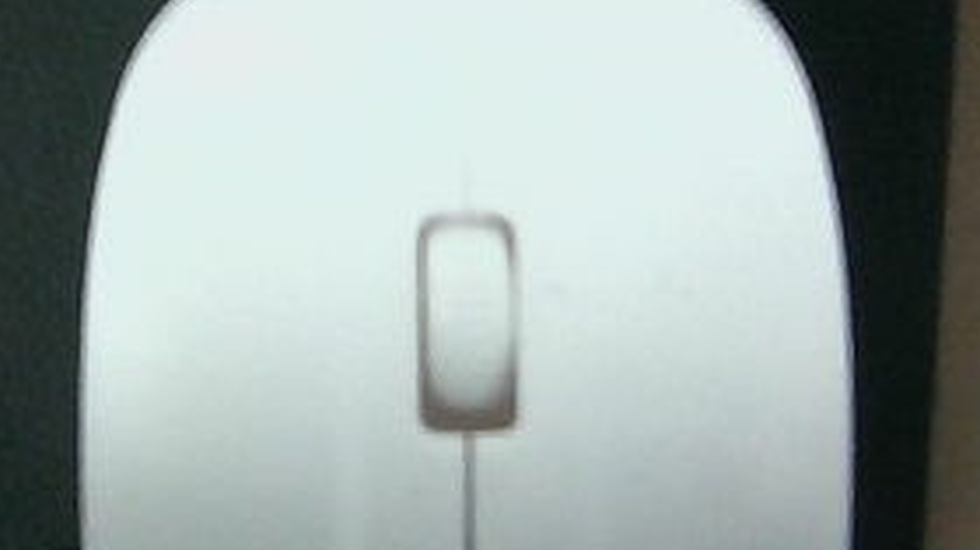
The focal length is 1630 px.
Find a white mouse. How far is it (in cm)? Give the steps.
Location: (467, 341)
Endpoints: (85, 395), (848, 395)
Size in the image = 848 − 85 = 763 px
Actual size ≈ 5.8 cm
Distance from the camera = focal length × actual size / size in the image = 1630 × 5.8 / 763 = 12.4 cm
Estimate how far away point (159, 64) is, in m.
0.126
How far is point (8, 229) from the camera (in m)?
0.190
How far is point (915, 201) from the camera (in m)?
0.185
